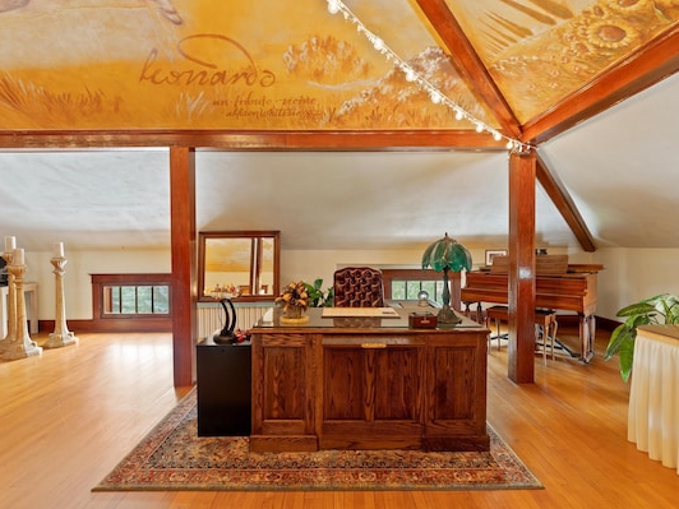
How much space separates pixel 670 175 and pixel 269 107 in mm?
3726

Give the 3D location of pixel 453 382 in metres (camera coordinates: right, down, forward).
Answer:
(0.77, 0.86, 2.80)

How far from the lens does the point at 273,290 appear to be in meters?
6.09

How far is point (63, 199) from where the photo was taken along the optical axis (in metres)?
5.49

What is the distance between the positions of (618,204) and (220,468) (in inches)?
194

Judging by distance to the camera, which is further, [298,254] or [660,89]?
[298,254]

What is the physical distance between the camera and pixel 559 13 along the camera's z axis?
2.65 metres

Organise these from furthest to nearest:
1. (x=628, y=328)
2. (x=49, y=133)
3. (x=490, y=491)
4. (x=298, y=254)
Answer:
(x=298, y=254)
(x=49, y=133)
(x=628, y=328)
(x=490, y=491)

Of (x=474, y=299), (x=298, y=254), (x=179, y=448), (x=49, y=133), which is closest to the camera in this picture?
(x=179, y=448)

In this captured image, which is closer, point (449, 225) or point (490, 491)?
point (490, 491)

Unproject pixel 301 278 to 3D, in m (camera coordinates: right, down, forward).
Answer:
(-0.61, 0.40, 6.78)

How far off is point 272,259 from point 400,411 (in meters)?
3.72

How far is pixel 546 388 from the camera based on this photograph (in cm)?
405

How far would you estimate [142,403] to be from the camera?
146 inches

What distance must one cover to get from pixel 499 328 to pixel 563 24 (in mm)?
4442

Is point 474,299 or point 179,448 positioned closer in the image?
point 179,448

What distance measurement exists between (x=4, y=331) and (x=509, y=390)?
6.53 meters

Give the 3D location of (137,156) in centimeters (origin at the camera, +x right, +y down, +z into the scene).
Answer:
(-228, -111, 476)

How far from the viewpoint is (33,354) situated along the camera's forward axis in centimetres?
537

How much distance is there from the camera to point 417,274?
6854mm

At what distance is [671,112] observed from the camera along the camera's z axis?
121 inches

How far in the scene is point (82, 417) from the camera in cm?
341

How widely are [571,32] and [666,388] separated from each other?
2.33 metres
